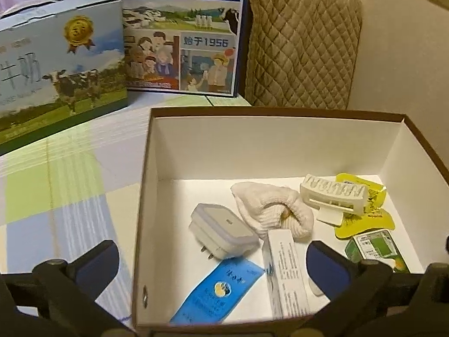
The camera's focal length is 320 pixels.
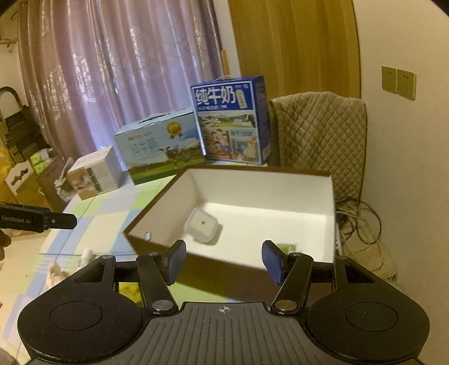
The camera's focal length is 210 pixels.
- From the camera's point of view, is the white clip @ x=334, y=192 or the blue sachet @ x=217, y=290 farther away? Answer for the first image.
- The white clip.
